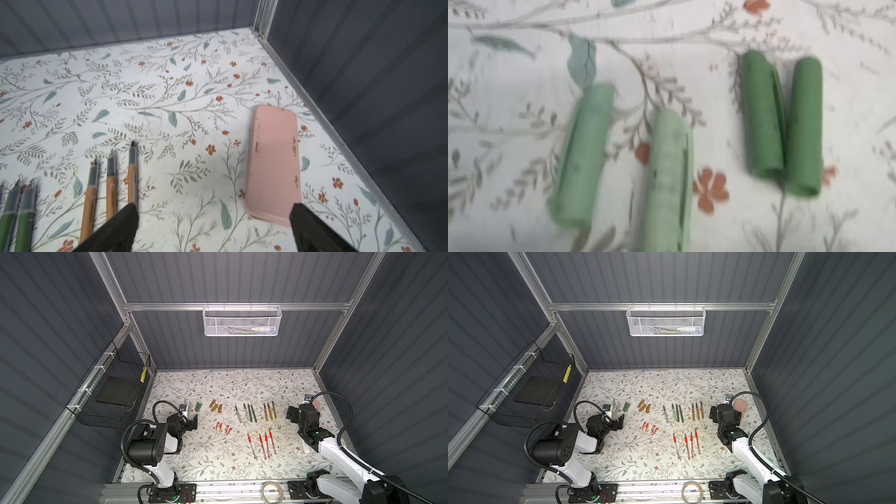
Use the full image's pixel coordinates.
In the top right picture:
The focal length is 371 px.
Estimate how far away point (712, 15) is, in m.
0.204
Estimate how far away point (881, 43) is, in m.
0.186
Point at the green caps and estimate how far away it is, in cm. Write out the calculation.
Pixel: (804, 122)
Opposite edges: (803, 196), (805, 57)
Size in the image = sqrt((805 - 803)**2 + (196 - 57)**2) = 139 px
Actual size ~ 5.7 cm
Distance from the camera = focal length * actual size / size in the image = 371 * 5.7 / 139 = 15.2 cm
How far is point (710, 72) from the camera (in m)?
0.180
